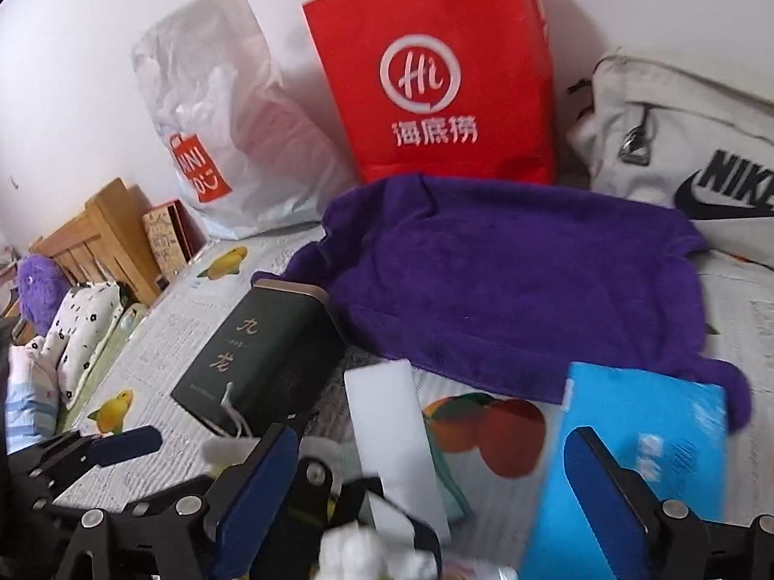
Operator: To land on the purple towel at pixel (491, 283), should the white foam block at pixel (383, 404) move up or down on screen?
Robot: up
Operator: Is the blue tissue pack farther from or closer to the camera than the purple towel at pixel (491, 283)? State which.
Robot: closer
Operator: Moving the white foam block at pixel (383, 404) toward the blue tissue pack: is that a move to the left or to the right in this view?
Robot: right
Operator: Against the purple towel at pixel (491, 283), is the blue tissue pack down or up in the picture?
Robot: down
